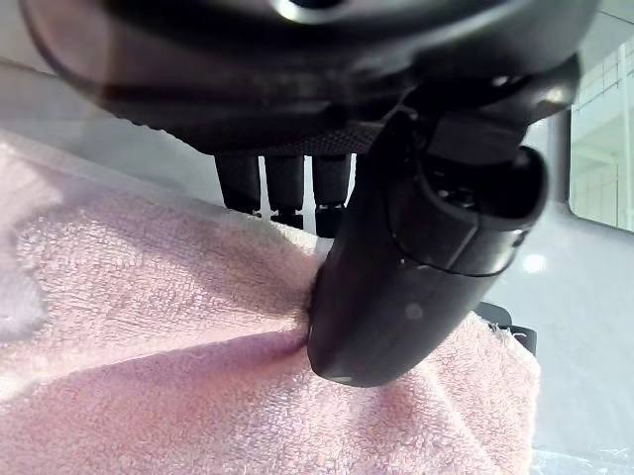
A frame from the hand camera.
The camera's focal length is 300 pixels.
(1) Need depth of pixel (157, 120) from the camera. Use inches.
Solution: 2.4 in
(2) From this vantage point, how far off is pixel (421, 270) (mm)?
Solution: 58 mm
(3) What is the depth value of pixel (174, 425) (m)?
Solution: 0.082 m
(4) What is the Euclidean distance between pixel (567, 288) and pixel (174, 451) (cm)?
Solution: 26.7 cm
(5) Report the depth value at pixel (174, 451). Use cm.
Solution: 8.0 cm
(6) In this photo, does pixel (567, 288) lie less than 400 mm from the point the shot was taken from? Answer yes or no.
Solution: yes
